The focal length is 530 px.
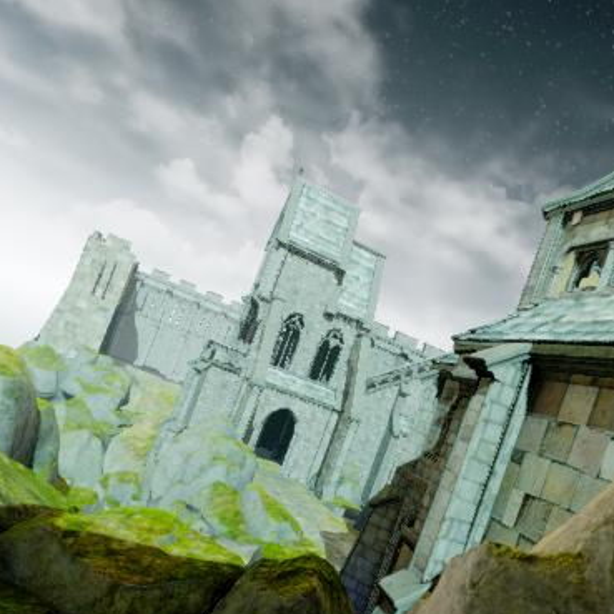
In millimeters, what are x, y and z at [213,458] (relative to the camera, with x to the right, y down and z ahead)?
(-4702, 7939, 27211)

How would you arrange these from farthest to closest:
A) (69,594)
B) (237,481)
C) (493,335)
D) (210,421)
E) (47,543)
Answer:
1. (210,421)
2. (237,481)
3. (493,335)
4. (47,543)
5. (69,594)

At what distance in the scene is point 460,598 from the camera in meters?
3.67

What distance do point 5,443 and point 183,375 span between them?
207ft

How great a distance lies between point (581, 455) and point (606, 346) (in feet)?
5.28

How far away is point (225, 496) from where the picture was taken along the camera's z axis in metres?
24.3

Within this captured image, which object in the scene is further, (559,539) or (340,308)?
(340,308)

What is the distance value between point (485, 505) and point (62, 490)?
422 inches

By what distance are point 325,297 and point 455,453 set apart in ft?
102

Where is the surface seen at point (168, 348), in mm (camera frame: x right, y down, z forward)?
(-17775, 6005, 71863)

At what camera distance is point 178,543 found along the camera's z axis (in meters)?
6.75

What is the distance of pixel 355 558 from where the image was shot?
612 inches

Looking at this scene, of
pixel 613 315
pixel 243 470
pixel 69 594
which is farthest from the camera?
pixel 243 470

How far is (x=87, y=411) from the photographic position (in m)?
40.1

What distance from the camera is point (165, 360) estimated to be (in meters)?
71.6

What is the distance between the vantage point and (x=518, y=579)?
338 cm

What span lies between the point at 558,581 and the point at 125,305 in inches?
2852

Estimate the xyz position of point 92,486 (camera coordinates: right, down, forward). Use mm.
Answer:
(-13580, 11713, 34387)

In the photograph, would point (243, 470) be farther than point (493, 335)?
Yes

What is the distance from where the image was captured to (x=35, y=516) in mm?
6628

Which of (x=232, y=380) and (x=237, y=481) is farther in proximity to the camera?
(x=232, y=380)

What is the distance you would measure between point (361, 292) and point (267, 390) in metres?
10.6

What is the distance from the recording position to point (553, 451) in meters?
7.74
